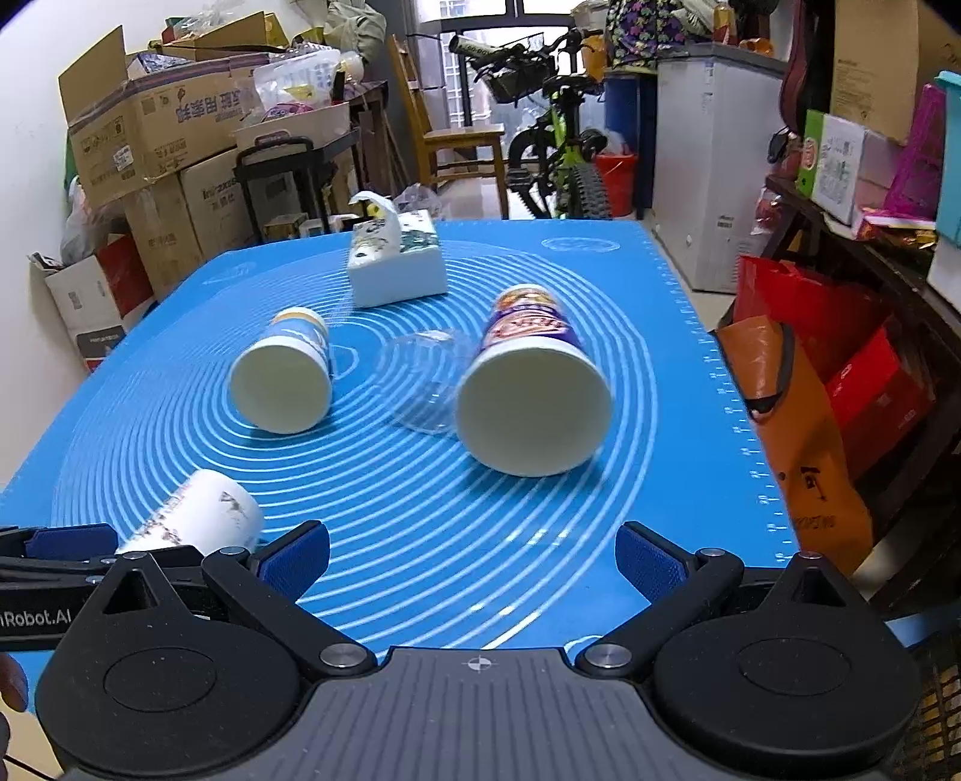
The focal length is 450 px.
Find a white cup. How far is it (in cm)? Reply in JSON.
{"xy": [535, 408], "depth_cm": 21.5}
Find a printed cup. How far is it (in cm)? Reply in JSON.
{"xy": [281, 388], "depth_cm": 26.1}
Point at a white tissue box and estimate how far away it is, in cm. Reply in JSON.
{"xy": [382, 275], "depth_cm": 38.0}
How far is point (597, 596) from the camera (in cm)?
18.7
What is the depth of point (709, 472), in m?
0.232
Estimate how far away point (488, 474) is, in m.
0.247
